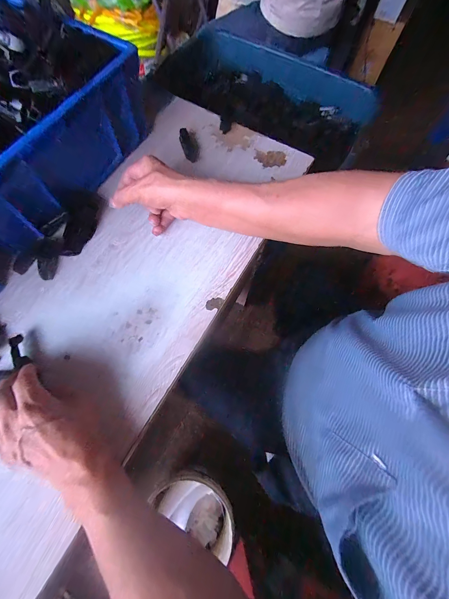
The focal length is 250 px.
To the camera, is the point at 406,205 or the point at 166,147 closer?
the point at 406,205

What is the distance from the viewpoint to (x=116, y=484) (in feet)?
0.85

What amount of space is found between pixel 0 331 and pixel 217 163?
434 mm

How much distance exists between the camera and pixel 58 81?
32.3 cm

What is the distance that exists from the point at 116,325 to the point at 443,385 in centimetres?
35.8

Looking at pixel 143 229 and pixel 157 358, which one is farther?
pixel 143 229

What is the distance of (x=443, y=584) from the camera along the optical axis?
152 mm

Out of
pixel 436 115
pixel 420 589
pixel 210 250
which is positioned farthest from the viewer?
pixel 436 115

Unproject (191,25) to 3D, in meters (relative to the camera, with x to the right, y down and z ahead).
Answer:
(-0.216, -1.798, 1.666)

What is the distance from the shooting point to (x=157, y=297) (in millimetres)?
375

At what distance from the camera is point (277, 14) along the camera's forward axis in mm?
939

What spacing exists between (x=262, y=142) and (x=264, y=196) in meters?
0.26

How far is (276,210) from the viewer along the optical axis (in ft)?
1.00

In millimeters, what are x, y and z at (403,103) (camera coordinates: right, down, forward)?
(814, -894, 1161)

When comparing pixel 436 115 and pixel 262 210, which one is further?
pixel 436 115

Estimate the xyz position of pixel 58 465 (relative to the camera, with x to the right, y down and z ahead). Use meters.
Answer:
(-0.167, 0.166, 0.257)

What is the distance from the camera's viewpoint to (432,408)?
18.7 cm

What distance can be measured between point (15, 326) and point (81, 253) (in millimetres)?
132

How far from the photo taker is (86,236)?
0.39 m

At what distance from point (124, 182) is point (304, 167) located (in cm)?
32.0

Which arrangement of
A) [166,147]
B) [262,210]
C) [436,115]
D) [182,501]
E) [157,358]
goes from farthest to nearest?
[436,115] → [182,501] → [166,147] → [157,358] → [262,210]

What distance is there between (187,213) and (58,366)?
26.1 centimetres

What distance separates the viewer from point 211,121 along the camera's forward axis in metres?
0.51
